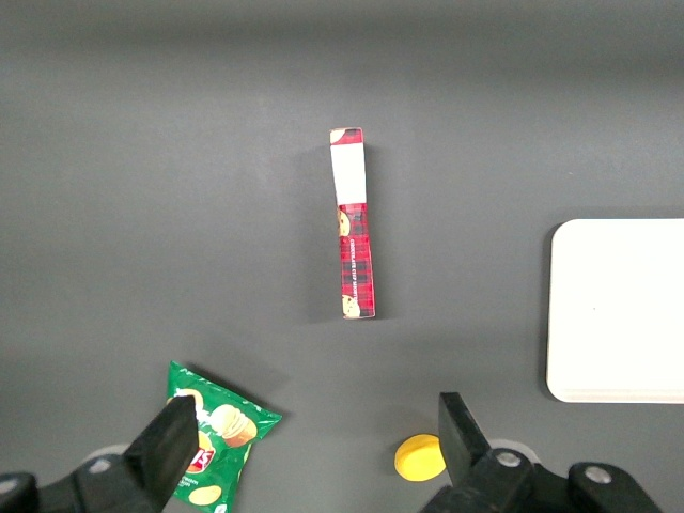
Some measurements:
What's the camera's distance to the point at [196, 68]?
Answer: 0.540 m.
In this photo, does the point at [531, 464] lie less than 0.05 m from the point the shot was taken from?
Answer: No.
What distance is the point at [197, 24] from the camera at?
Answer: 0.533 m.
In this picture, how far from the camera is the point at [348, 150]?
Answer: 0.491 m.
